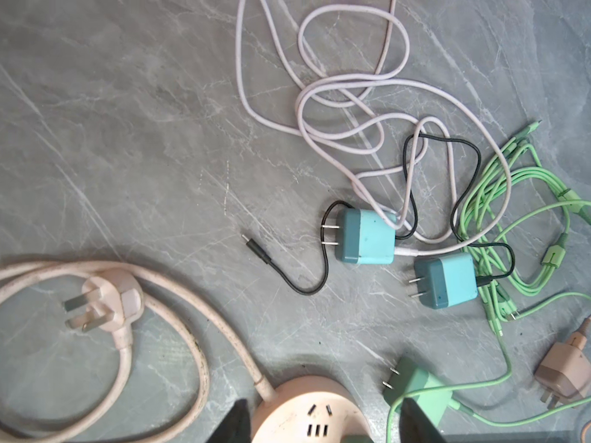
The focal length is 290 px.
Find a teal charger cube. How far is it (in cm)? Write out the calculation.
Position in the image: (366, 237)
Edges: (337, 234), (394, 239)
Size in pixels = √((394 − 337)² + (239 − 234)²) = 57 px
Real size ≈ 4.8 cm
Distance = focal length × real size / size in pixels = 290 × 4.8 / 57 = 24.4 cm
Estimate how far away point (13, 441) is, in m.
0.18
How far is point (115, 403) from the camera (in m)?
0.21
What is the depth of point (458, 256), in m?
0.25
